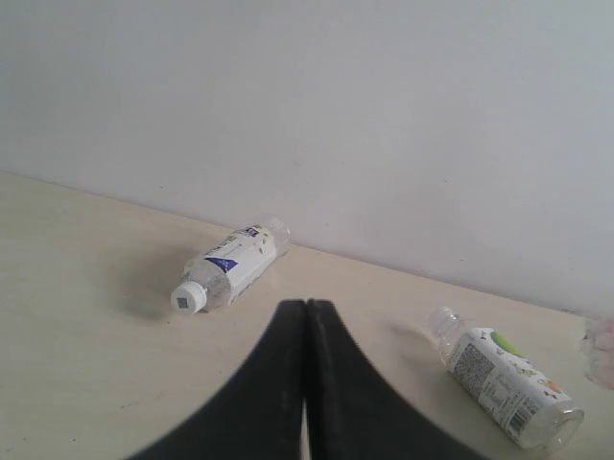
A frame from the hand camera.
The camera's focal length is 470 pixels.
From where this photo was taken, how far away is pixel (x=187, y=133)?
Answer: 62.5 centimetres.
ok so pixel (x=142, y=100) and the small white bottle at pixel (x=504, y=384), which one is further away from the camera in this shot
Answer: Pixel (x=142, y=100).
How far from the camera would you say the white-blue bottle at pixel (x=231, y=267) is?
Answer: 48.3 centimetres.
